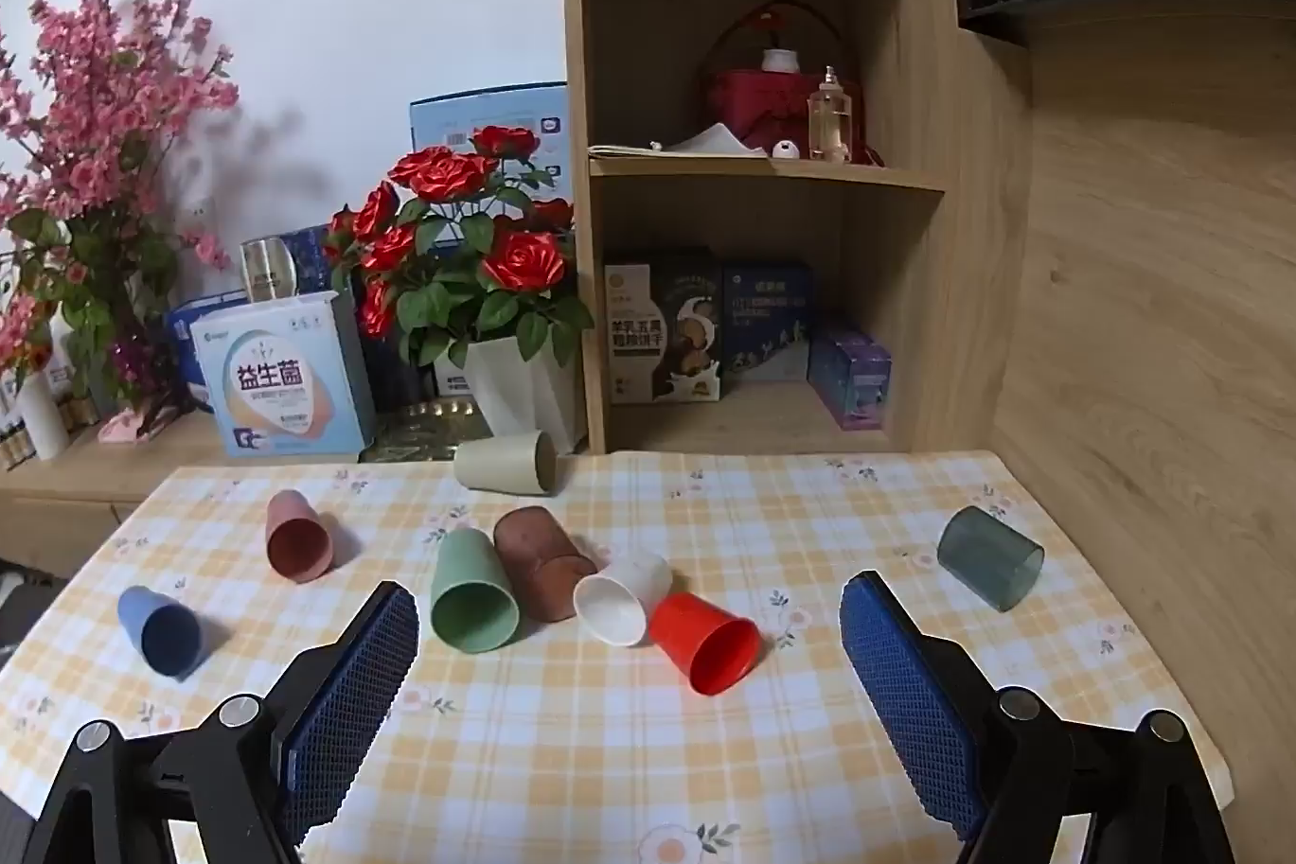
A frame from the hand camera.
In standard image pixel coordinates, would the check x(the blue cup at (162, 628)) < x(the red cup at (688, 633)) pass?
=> Yes.
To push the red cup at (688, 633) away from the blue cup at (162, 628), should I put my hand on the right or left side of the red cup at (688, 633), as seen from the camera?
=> Left.
